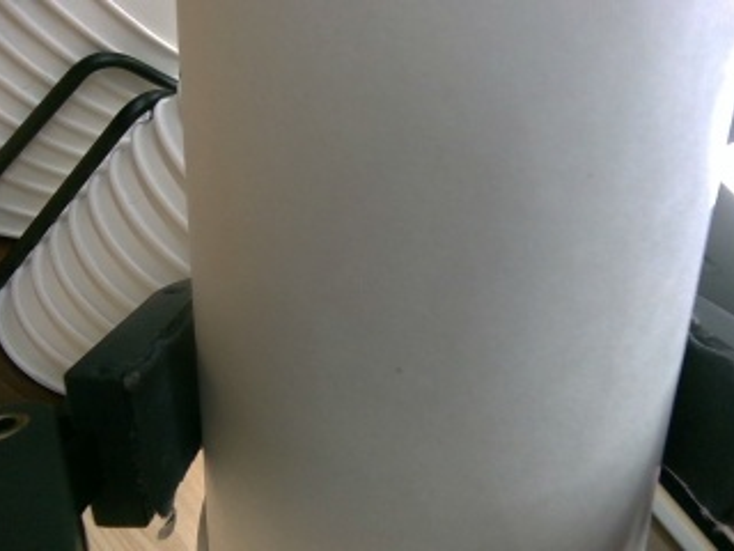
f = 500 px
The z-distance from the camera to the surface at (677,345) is 7 cm.
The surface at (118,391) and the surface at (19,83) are 21 cm apart.
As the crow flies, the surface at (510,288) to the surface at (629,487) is 4 cm.
